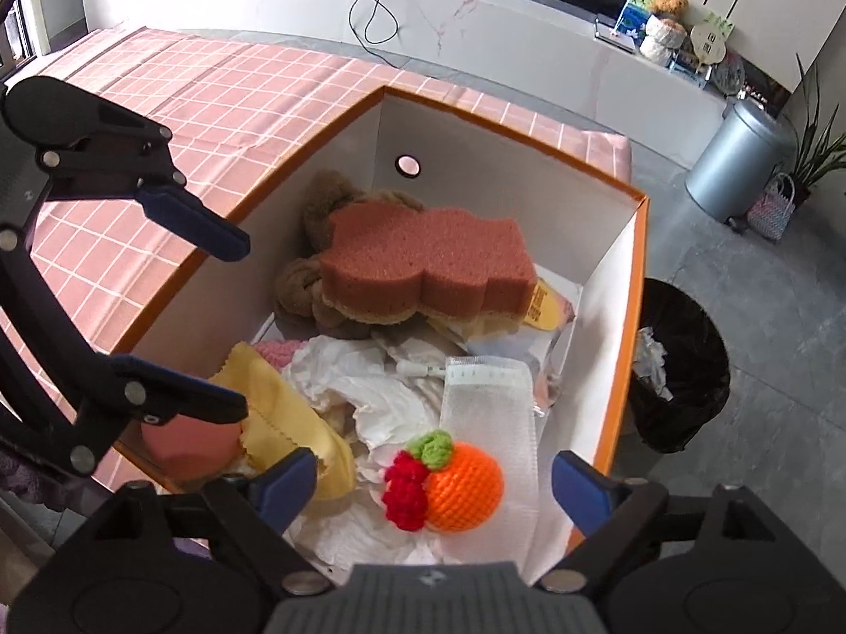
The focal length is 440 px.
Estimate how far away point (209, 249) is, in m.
0.18
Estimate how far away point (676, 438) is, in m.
0.63
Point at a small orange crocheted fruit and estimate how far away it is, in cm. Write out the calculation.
Pixel: (464, 493)
Edges: (434, 528), (491, 457)
Size in pixels = sqrt((491 - 434)**2 + (528 - 457)**2) = 91 px
Real size ~ 4.3 cm
Depth = focal length * real size / size in pixels = 440 * 4.3 / 91 = 20.8 cm
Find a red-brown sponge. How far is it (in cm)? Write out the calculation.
Pixel: (391, 262)
Edges: (320, 263), (532, 263)
Size in pixels = 532 - 320 = 212 px
Real size ~ 11.7 cm
Depth = focal length * real size / size in pixels = 440 * 11.7 / 212 = 24.3 cm
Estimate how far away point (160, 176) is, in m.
0.15
